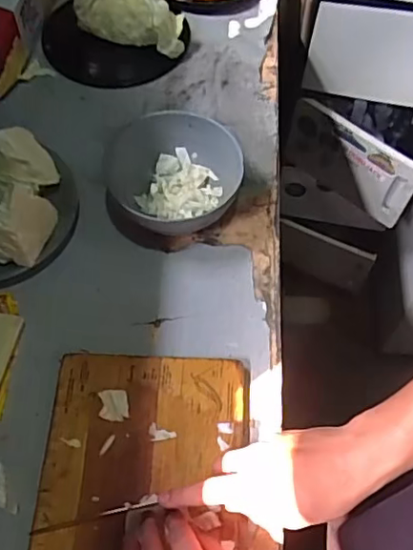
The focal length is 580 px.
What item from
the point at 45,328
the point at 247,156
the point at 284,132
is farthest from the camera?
the point at 284,132

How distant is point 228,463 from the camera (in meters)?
0.519

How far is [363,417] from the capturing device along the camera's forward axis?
1.626 feet

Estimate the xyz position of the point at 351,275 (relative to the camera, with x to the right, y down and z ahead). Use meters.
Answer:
(0.407, 0.003, 1.618)

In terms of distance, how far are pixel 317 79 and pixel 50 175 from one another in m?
0.639

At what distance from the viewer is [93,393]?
607mm

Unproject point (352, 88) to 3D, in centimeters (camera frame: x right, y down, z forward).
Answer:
(28.1, -35.5, 114.7)

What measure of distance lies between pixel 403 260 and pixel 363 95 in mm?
473

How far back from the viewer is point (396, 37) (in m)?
1.044

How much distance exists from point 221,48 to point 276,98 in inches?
5.51

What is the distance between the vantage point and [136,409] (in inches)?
23.48

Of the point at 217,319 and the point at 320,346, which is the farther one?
the point at 320,346

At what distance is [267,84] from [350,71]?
0.959 ft

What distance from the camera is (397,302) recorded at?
156.5 cm

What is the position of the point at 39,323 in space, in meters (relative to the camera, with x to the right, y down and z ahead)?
(-0.192, 0.057, 0.664)

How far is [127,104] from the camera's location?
87.3 cm

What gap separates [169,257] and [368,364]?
3.593 ft

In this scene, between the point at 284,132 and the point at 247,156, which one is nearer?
the point at 247,156

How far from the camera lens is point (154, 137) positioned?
0.751 m

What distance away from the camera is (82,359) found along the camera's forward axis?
632 mm

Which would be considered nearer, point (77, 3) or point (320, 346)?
point (77, 3)

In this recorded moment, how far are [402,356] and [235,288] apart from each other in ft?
3.596

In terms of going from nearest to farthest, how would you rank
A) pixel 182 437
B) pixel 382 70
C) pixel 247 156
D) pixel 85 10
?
pixel 182 437
pixel 247 156
pixel 85 10
pixel 382 70
